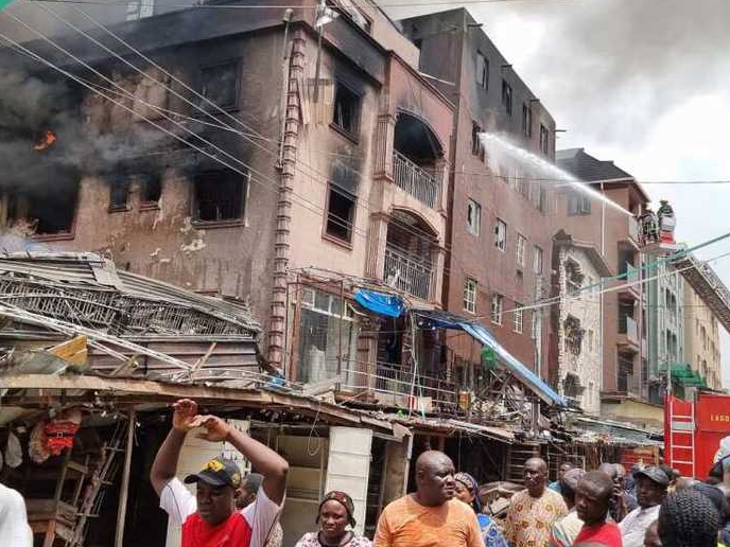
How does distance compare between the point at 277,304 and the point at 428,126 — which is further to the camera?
the point at 428,126

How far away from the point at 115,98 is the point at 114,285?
265 inches

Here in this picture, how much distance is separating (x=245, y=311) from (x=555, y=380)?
1642 cm

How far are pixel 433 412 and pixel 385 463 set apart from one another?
351 cm

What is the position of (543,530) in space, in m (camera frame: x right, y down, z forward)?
(1.26, 1.81, 5.51)

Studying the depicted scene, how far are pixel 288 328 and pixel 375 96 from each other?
655cm

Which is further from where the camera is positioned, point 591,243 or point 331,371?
point 591,243

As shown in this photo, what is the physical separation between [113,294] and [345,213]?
7.27 m

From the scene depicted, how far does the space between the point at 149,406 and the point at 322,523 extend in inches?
252

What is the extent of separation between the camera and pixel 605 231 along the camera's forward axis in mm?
35445

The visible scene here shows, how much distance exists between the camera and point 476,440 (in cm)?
1898

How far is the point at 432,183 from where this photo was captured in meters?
21.7

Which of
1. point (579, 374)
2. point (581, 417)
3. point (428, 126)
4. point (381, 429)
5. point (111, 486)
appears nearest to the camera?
point (111, 486)

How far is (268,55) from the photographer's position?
675 inches

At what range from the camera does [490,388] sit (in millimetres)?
22155

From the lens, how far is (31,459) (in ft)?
29.5

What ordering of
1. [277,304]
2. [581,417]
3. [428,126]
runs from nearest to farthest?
[277,304]
[428,126]
[581,417]

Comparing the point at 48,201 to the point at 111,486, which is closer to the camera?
the point at 111,486

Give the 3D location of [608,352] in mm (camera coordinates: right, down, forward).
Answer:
(10649, 3454, 34171)

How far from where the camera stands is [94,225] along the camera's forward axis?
59.8 feet

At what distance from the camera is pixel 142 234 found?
17.8 meters

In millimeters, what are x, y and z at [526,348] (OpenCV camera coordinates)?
(5603, 2588, 27074)

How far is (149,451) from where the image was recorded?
442 inches
